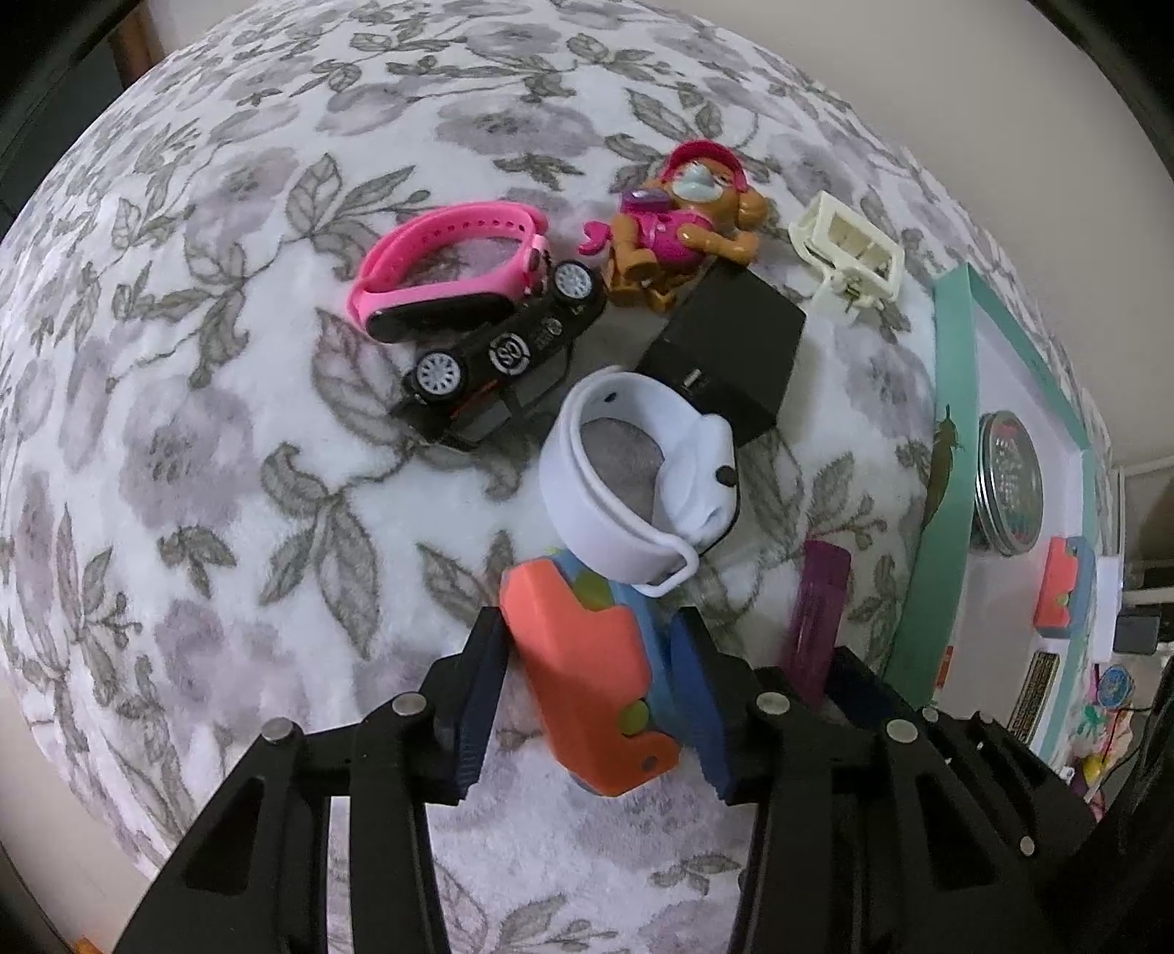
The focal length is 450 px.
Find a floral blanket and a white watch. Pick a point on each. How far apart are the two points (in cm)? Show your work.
Floral blanket: pixel (226, 538), depth ~ 11.1 cm
White watch: pixel (695, 501), depth ~ 10.8 cm
Difference across the image ~ 14.3 cm
Depth difference = 11.1 - 10.8 = 0.3 cm
Total distance = sqrt(difference across the image**2 + depth difference**2) = sqrt(14.3**2 + 0.3**2) = 14.3 cm
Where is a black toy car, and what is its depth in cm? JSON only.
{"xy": [467, 389], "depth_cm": 10.3}
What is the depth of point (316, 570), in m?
0.12
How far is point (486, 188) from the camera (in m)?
0.14
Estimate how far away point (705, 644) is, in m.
0.10
